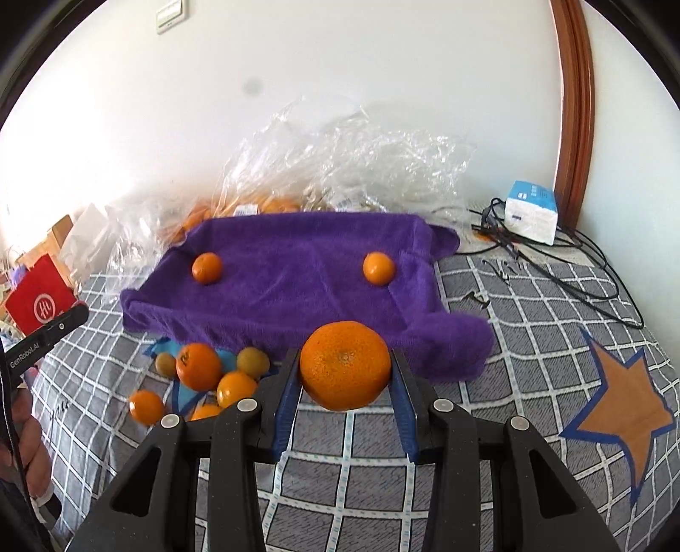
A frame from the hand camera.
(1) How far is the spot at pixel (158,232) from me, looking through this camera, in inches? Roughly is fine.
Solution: 14 inches.
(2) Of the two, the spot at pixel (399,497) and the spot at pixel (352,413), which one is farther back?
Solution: The spot at pixel (352,413) is the farther one.
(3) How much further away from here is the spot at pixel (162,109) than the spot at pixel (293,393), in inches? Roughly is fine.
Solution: That's about 11 inches.
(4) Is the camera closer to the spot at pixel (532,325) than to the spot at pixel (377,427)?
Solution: no
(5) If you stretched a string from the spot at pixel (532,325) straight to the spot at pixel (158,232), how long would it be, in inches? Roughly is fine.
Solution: It's about 21 inches.
